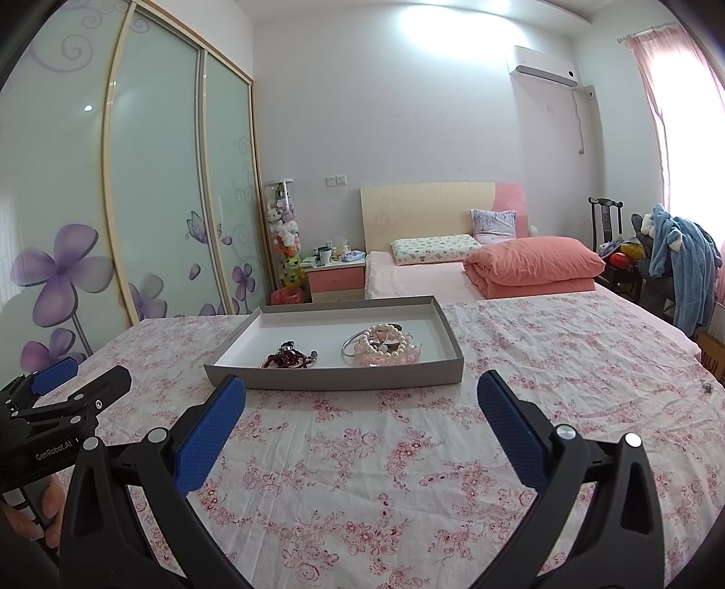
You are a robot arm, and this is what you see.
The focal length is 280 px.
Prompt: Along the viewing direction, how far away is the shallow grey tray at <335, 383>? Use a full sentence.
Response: From where the picture was taken, the shallow grey tray at <335, 383> is about 1.0 ft away.

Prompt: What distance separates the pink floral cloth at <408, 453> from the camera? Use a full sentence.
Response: The pink floral cloth at <408, 453> appears at a camera distance of 0.7 ft.

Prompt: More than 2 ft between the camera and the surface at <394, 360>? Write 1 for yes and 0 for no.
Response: 0

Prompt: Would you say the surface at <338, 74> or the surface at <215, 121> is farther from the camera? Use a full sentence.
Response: From the camera's viewpoint, the farther of the surface at <338, 74> and the surface at <215, 121> is the surface at <338, 74>.

